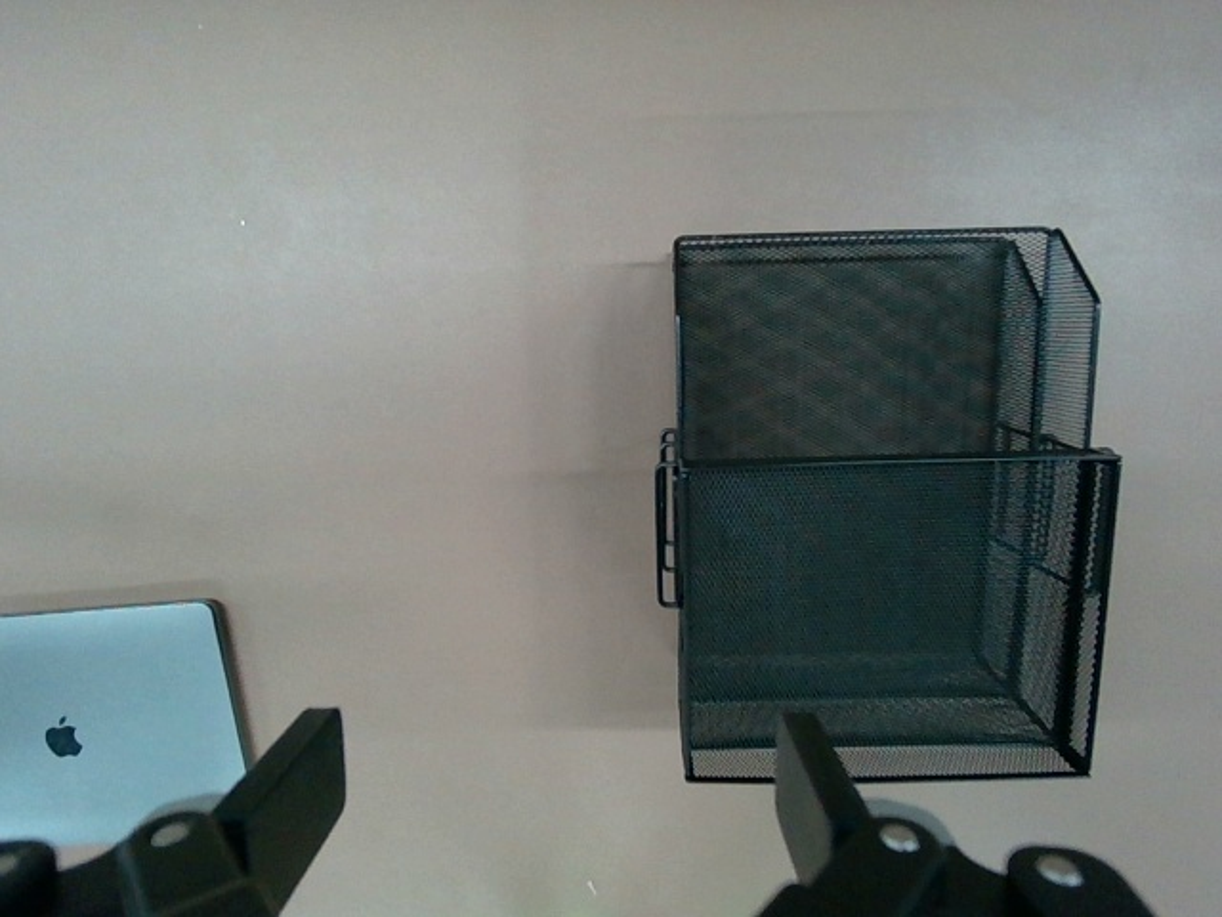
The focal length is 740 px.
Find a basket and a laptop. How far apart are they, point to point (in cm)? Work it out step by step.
Basket: pixel (888, 491), depth ≈ 56.5 cm
Laptop: pixel (121, 725), depth ≈ 62.3 cm
Gap in the image plane ≈ 66.2 cm
Depth gap = 62.3 − 56.5 = 5.8 cm
Distance = √(gap in the image plane² + depth gap²) = √(66.2² + 5.8²) = 66.5 cm
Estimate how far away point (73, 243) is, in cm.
55.6
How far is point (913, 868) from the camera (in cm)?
9.8
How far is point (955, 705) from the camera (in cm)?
51.8
